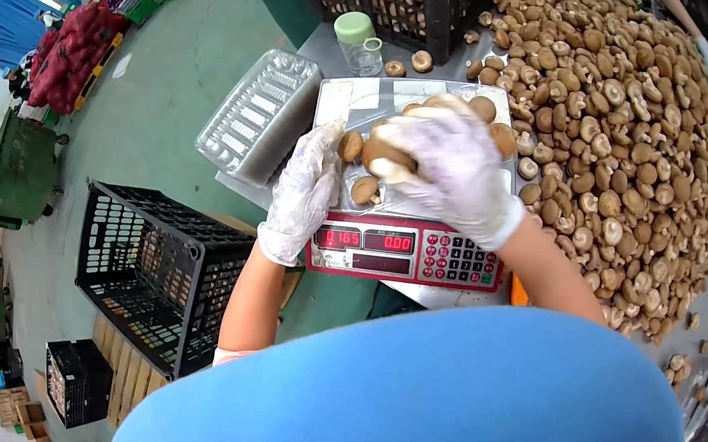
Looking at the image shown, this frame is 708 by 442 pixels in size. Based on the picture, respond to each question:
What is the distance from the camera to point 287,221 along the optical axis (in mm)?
320

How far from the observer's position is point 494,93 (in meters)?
0.377

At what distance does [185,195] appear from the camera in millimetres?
1459

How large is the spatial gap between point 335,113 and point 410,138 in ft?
0.693

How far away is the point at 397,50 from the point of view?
539 mm

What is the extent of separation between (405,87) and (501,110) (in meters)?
0.146

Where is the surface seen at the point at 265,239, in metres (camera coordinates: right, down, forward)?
(-0.102, 0.021, 0.329)

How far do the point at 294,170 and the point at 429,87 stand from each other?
0.243m

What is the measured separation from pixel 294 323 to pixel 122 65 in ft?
9.582

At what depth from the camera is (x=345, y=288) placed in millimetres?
1261

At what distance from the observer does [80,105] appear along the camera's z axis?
1953 millimetres

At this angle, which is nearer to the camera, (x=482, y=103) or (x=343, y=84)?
(x=482, y=103)

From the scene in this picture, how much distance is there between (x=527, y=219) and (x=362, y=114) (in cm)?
27.1

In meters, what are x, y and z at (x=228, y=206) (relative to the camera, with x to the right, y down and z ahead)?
(-0.629, -0.080, 1.383)

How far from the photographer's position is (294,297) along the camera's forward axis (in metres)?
1.251

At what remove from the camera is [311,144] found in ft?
1.060

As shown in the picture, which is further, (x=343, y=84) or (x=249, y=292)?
(x=343, y=84)

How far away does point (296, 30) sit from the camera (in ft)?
2.296

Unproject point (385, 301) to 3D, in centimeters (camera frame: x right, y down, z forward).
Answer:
(6.2, 15.3, 54.8)

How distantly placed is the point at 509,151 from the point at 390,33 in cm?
38.3
